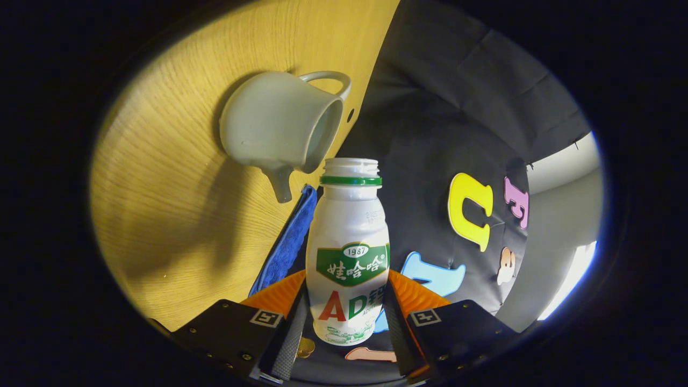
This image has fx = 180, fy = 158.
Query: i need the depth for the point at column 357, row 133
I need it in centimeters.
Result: 60.6 centimeters
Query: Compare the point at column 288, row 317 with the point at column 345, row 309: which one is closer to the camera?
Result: The point at column 288, row 317
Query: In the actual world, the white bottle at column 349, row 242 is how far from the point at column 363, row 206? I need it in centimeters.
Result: 2.3 centimeters
